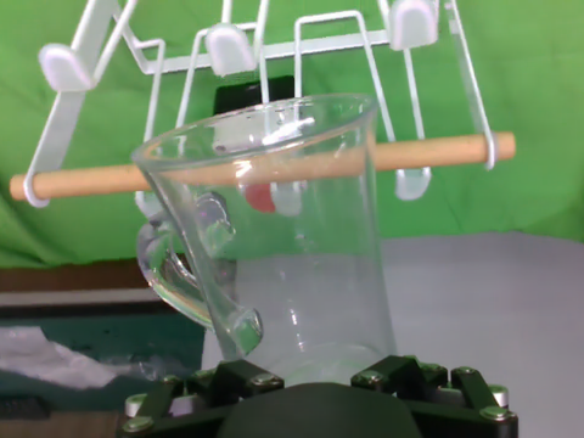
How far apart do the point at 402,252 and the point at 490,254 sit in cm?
12.1

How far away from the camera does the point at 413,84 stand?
0.354 meters

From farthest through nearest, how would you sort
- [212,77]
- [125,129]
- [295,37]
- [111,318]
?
[111,318] > [125,129] > [212,77] > [295,37]

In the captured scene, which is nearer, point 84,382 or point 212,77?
point 212,77

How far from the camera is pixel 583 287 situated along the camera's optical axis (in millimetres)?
695

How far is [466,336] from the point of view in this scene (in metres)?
0.680

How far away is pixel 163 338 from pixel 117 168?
0.763 metres

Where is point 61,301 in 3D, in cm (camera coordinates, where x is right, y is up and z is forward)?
(-39.2, -14.0, 97.3)

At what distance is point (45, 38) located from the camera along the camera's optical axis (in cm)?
42.3

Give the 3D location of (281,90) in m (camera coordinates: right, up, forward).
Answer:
(-0.008, 0.101, 0.435)

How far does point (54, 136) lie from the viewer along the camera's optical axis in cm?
30.6

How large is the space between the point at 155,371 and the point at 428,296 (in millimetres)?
610

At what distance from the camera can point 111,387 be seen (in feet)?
3.762

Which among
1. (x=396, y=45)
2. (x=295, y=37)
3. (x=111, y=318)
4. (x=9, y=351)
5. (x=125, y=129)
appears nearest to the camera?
(x=396, y=45)

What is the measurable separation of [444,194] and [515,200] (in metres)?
0.073

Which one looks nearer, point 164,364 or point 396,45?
point 396,45

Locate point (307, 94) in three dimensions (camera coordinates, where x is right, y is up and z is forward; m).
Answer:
(0.013, 0.104, 0.458)

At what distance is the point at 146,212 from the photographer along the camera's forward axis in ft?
1.093

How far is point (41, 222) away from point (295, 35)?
0.357 metres

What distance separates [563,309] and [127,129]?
55.9cm

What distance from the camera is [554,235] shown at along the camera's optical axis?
22.93 inches

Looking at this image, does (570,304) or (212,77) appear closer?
(212,77)

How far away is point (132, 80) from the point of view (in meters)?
0.453
